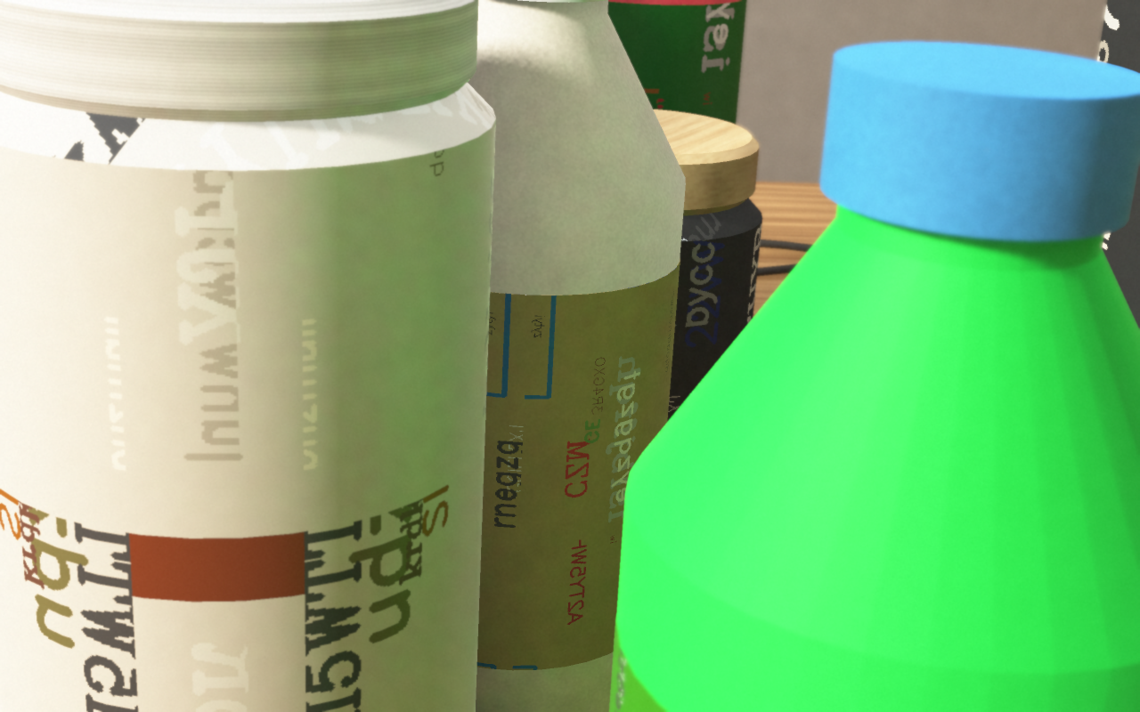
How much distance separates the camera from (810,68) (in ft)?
12.42

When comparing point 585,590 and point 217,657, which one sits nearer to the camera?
point 217,657

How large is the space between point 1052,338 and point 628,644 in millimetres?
54

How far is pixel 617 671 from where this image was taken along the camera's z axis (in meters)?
0.17

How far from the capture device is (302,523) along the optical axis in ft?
0.71

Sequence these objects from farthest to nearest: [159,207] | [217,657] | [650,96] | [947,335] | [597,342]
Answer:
[650,96] → [597,342] → [217,657] → [159,207] → [947,335]

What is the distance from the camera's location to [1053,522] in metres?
0.14

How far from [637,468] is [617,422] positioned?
4.97 inches

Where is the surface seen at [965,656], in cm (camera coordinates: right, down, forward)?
(3.5, 2.7, 13.8)

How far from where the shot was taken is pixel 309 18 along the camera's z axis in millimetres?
197

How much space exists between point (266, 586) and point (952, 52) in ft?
0.39

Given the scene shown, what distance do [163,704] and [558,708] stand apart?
108mm

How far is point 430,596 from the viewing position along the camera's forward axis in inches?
9.34

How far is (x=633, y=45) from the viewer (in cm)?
46.4

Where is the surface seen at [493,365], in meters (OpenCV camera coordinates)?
(-0.014, 0.002, 0.286)

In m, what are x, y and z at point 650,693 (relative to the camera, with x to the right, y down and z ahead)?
(0.008, 0.035, 0.160)

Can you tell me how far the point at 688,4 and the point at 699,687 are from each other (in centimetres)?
34.0

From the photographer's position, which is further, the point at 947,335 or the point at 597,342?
the point at 597,342

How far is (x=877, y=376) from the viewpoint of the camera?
145mm

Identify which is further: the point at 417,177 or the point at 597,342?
the point at 597,342

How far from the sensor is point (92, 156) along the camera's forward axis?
197mm

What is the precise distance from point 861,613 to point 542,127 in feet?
0.51

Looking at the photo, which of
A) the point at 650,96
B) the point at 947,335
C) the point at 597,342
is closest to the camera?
the point at 947,335
